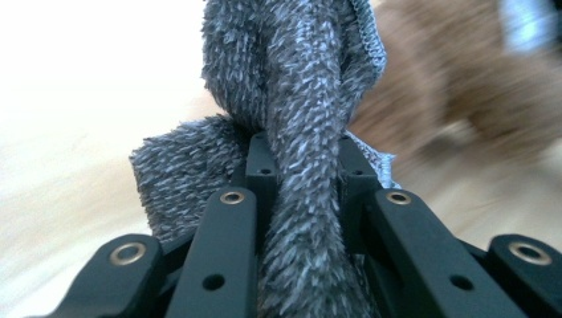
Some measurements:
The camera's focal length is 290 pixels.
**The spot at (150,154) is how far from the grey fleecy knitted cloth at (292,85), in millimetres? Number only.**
65

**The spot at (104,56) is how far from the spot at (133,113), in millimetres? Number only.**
79

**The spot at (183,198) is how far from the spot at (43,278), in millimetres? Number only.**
108

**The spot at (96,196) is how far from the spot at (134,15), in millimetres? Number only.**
225

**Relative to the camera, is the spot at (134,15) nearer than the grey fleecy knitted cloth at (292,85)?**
No

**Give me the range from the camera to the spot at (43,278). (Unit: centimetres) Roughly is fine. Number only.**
15

